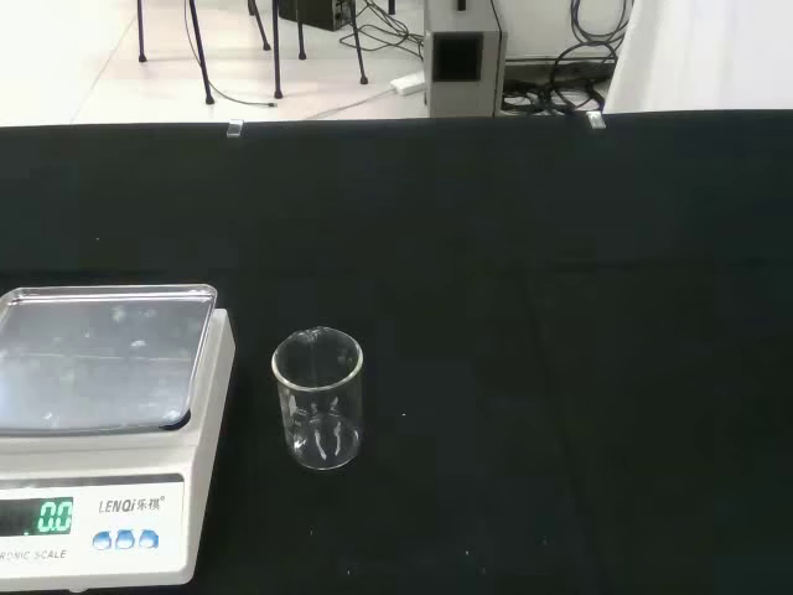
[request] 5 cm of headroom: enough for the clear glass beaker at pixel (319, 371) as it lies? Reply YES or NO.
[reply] NO
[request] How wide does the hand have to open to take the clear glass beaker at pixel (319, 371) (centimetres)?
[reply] 6.2
